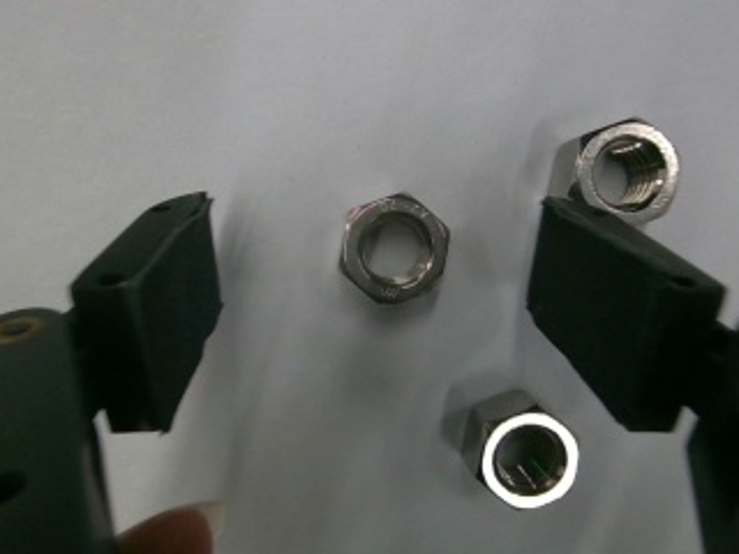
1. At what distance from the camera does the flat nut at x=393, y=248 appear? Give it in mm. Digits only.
112
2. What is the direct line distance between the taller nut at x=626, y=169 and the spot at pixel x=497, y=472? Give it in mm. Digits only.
71
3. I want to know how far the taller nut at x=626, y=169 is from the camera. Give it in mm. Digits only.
111
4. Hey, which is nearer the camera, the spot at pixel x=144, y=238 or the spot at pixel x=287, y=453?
spot at pixel x=144, y=238
